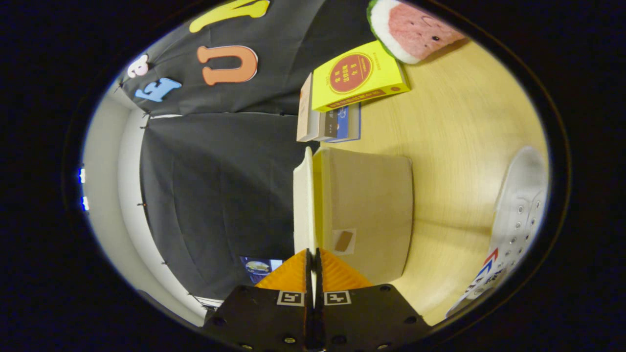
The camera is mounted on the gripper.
> From the camera, how far is pixel (205, 106)? Reply in plain English.
Approximately 72.3 centimeters.
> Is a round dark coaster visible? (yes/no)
no
